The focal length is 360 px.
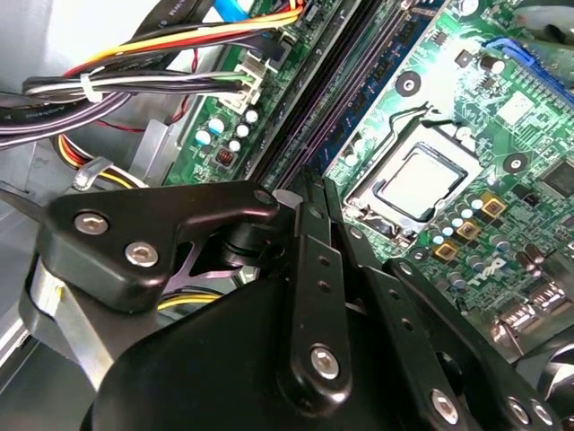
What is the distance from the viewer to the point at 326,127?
18.0 cm

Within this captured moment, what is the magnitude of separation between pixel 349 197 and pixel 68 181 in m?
0.15

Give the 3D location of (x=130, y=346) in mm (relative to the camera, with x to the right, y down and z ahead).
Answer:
(-30, 25, 67)

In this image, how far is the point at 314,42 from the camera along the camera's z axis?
15.7 centimetres

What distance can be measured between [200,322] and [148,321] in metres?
0.01

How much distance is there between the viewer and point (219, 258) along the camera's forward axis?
0.11 metres

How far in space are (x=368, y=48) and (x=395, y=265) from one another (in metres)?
0.10

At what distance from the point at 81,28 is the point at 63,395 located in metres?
0.20

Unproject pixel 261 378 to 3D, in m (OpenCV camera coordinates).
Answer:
(-0.004, 0.030, 0.064)

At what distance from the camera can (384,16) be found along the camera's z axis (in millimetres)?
151

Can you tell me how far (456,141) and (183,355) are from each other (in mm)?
169

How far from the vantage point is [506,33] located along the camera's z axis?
155 mm

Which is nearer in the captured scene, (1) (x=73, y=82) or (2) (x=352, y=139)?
(1) (x=73, y=82)

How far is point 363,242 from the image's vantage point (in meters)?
0.13

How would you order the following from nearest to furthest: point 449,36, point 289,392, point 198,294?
1. point 289,392
2. point 449,36
3. point 198,294

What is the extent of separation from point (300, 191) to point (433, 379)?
3.73 inches

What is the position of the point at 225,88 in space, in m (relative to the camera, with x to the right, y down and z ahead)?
(-0.024, -0.049, 0.141)

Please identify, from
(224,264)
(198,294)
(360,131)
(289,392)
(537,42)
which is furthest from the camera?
(198,294)

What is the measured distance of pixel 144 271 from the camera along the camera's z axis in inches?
2.78

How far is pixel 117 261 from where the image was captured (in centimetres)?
6.9

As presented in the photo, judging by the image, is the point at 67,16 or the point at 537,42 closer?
the point at 537,42

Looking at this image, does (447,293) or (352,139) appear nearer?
(352,139)

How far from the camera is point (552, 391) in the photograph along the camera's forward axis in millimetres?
187
